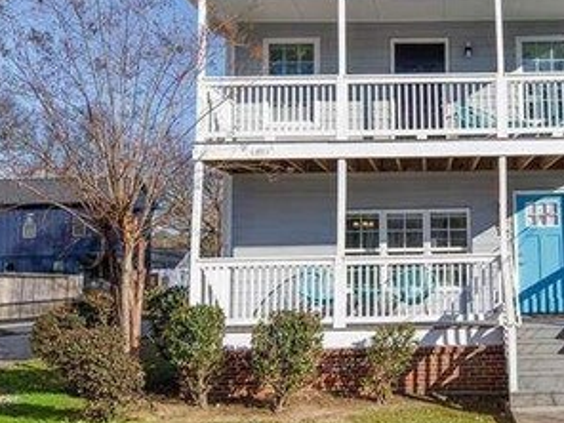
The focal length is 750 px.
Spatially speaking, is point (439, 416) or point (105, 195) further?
point (105, 195)

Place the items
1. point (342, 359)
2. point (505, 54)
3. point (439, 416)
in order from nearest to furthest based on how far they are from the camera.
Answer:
point (439, 416)
point (342, 359)
point (505, 54)

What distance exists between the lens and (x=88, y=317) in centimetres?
1365

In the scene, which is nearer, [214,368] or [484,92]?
[214,368]

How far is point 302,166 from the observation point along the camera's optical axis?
13.7m

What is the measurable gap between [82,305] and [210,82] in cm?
465

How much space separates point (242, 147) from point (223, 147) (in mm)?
308

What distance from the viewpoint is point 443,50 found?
558 inches

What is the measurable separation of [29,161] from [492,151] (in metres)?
10.1

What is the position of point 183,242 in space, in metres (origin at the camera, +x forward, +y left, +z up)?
(49.96, 6.11, -1.97)

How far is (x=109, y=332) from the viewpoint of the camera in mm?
10553

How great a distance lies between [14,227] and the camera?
40.4 meters

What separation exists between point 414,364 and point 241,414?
274cm

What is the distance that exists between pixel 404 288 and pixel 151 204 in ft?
14.2

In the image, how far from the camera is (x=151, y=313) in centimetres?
1205

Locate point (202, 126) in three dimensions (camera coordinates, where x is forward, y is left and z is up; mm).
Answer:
(12624, 1260, 1404)

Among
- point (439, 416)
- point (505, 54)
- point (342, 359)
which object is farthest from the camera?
point (505, 54)

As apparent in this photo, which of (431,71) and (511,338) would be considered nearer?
(511,338)

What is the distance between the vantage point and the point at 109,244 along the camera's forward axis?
1400cm

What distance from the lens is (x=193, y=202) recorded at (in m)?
12.7

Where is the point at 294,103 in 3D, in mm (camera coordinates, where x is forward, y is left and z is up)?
(12839, -227, 1844)

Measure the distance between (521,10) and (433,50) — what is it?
6.07ft

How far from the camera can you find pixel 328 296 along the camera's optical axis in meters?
11.9
